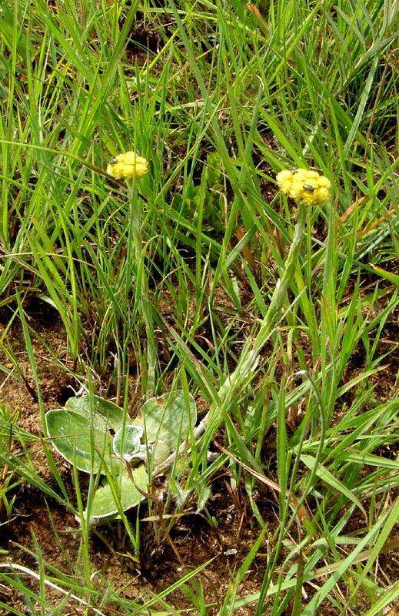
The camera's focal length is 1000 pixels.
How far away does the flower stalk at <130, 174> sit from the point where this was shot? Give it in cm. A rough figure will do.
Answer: approximately 55 cm
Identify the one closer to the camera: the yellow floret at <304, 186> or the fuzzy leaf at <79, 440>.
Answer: the yellow floret
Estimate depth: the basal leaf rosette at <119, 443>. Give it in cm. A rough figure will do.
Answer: approximately 61 cm
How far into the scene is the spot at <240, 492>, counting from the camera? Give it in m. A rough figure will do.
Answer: approximately 0.60 m
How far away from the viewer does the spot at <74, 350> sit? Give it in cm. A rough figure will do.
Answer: approximately 65 cm
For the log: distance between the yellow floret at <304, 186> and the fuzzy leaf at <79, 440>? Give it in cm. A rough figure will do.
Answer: approximately 21 cm
